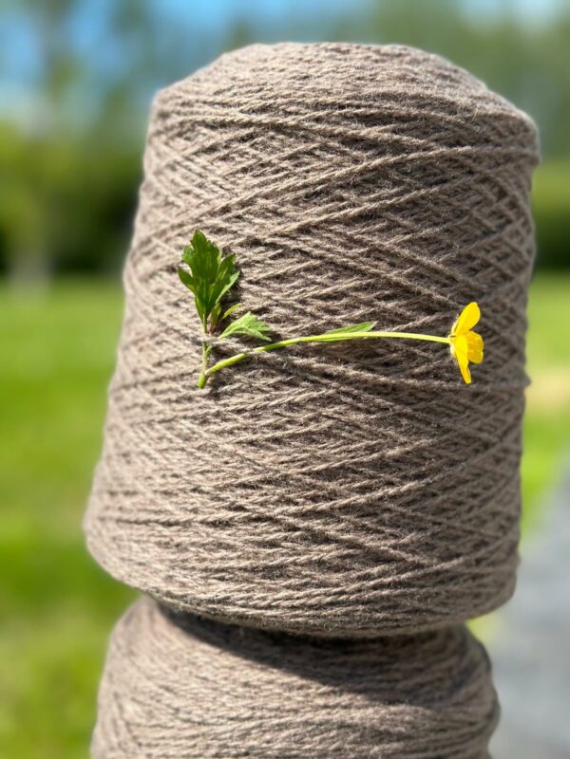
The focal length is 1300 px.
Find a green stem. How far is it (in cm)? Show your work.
Pixel: (313, 340)
Edges: (203, 364), (448, 338)
Size in the image = √((448 - 203)² + (364 - 338)²) = 246 px
Actual size ≈ 7.1 cm
Depth = focal length × actual size / size in the image = 1300 × 7.1 / 246 = 37.5 cm
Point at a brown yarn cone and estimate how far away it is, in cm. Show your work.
Pixel: (328, 418)
Edges: (294, 627), (356, 48)
Size in the image = √((356 - 294)² + (627 - 48)²) = 582 px
Actual size ≈ 16.9 cm
Depth = focal length × actual size / size in the image = 1300 × 16.9 / 582 = 37.7 cm
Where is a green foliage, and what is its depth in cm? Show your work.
Pixel: (207, 277)
Edges: (202, 232), (213, 329)
Size in the image = √((213 - 202)² + (329 - 232)²) = 98 px
Actual size ≈ 2.8 cm
Depth = focal length × actual size / size in the image = 1300 × 2.8 / 98 = 37.1 cm
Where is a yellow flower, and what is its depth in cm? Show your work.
Pixel: (466, 341)
Edges: (465, 382), (470, 303)
Size in the image = √((470 - 465)² + (382 - 303)²) = 79 px
Actual size ≈ 2.2 cm
Depth = focal length × actual size / size in the image = 1300 × 2.2 / 79 = 36.2 cm
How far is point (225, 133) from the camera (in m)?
0.379
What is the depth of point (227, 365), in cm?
37.8
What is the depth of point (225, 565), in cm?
37.7
